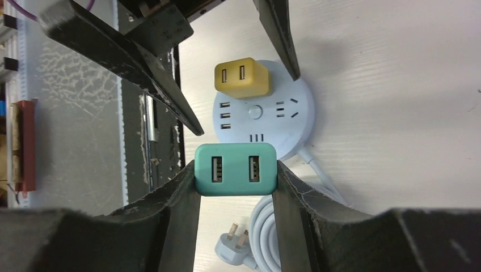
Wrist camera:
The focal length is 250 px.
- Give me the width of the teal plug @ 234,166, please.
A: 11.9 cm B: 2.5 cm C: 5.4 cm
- B: 2.5 cm
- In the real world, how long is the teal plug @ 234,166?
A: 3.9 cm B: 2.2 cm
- A: 3.9 cm
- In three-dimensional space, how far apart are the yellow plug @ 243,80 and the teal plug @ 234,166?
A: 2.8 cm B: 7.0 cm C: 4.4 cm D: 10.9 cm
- D: 10.9 cm
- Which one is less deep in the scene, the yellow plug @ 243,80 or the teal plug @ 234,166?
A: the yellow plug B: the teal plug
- B: the teal plug
